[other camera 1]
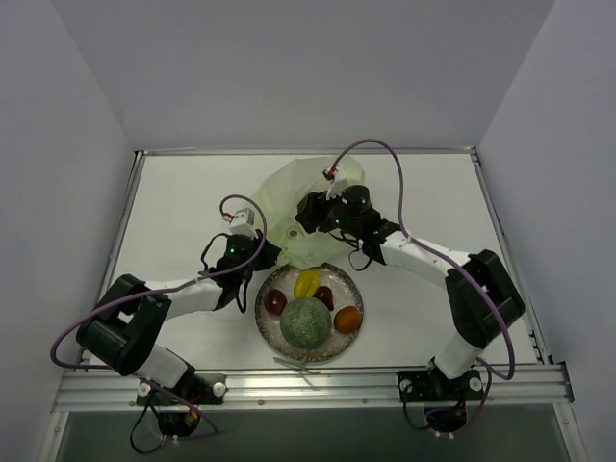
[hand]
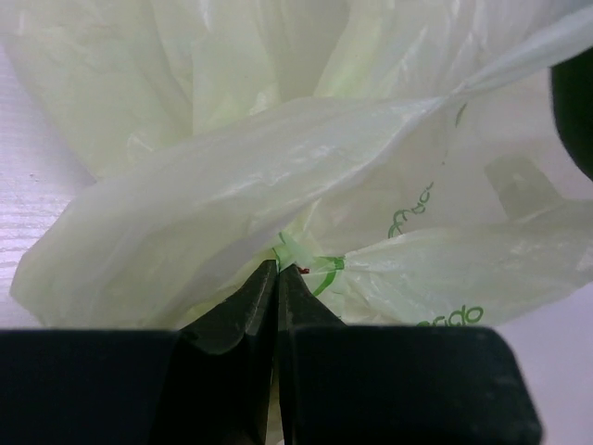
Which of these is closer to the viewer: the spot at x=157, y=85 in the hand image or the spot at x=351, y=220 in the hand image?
the spot at x=157, y=85 in the hand image
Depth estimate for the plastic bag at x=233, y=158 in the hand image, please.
159 mm
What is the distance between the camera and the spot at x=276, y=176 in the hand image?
159 mm
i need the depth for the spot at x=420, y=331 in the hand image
33 mm
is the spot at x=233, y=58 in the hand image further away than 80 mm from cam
yes
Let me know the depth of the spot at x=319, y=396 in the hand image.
30 mm
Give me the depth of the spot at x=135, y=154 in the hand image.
171 mm
